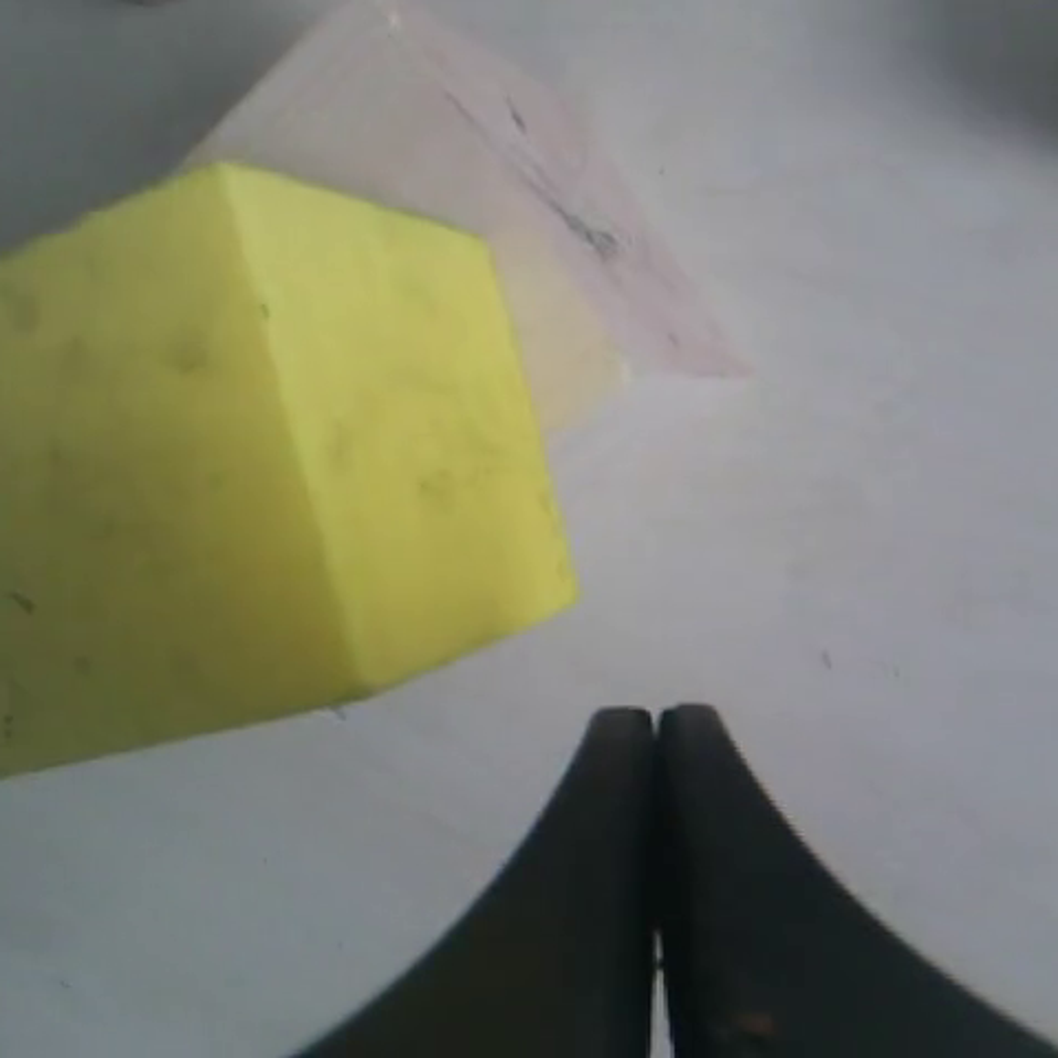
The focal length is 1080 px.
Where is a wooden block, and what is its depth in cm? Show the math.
Pixel: (245, 490)
Edges: (161, 188), (283, 714)
Size in the image = sqrt((283 - 161)^2 + (714 - 188)^2) = 540 px
Physical size ≈ 6.0 cm
Distance from the camera = focal length * physical size / size in the image = 1080 * 6.0 / 540 = 12.0 cm
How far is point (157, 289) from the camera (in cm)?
12.3
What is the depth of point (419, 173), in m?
0.18
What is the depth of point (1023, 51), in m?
0.22
